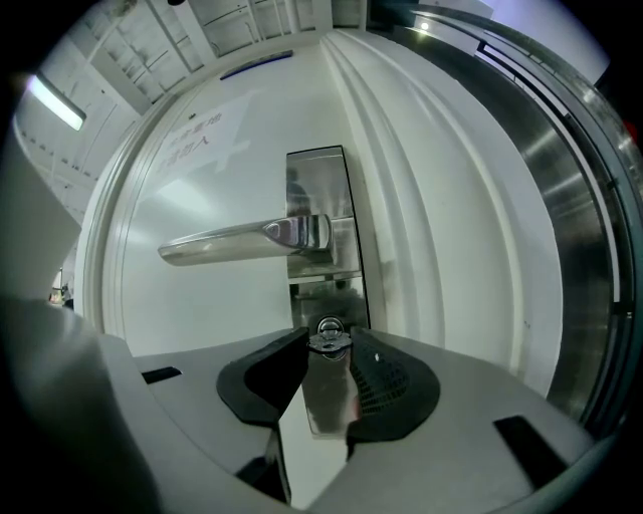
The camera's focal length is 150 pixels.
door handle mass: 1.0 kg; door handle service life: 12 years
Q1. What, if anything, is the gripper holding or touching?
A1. The gripper appears to be holding a small metal object, possibly a key, at the lock.

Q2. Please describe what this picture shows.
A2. A wide-angle view shows a two-fingered gripper with black fingertips in front of a white door that has a shiny metal lever handle and a lock plate.

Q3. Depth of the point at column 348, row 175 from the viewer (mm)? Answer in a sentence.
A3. The camera's distance to the point at column 348, row 175 comes out to 144 millimeters.

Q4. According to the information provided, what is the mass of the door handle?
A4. 1.0 kg

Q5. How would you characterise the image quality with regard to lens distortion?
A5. The image has strong fisheye distortion with dark corners.

